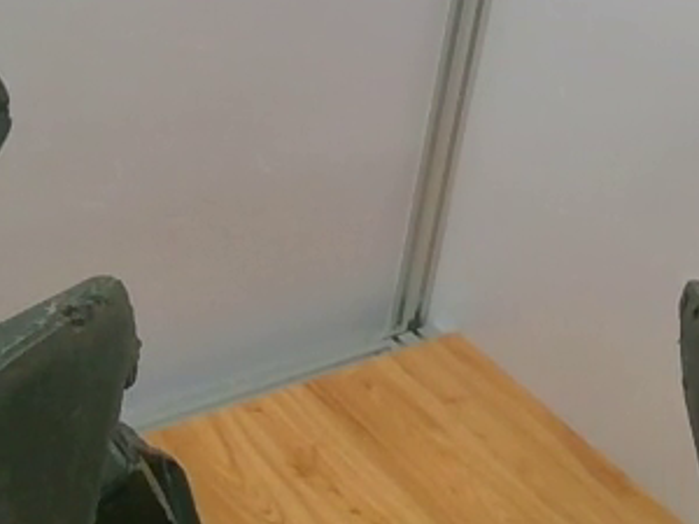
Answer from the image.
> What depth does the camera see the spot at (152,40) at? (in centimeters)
85.5 cm
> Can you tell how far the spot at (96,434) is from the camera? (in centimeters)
13.8 cm
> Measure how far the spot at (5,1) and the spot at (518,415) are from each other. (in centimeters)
63.5 cm
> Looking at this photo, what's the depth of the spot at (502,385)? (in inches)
43.1 in
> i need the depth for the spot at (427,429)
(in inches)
40.2 in
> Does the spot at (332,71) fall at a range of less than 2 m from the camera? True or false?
True
